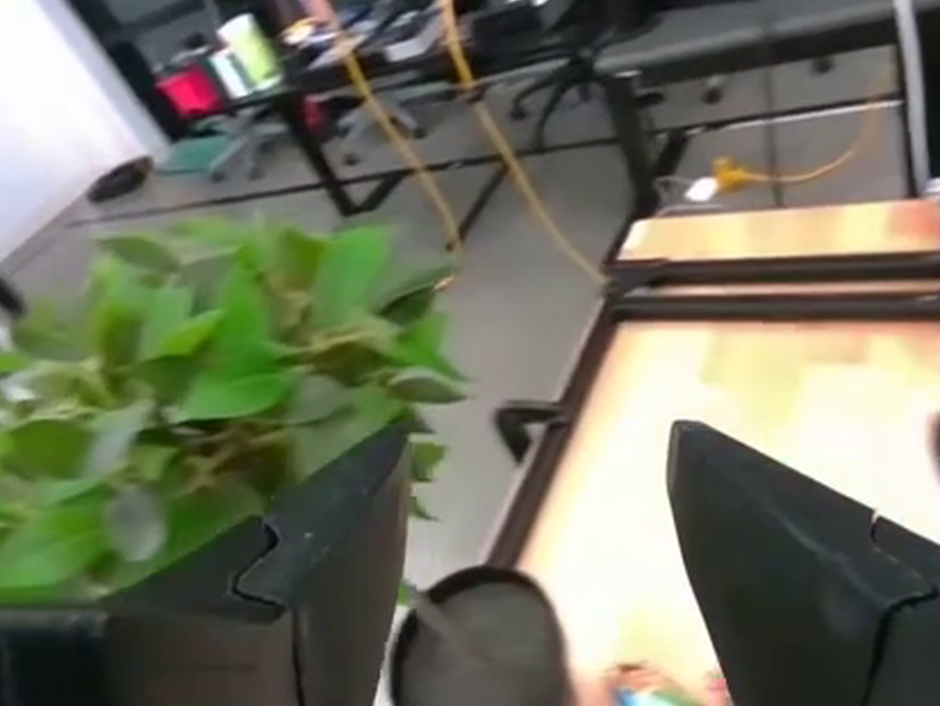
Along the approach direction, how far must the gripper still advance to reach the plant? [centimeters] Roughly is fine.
11

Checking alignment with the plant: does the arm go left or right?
left

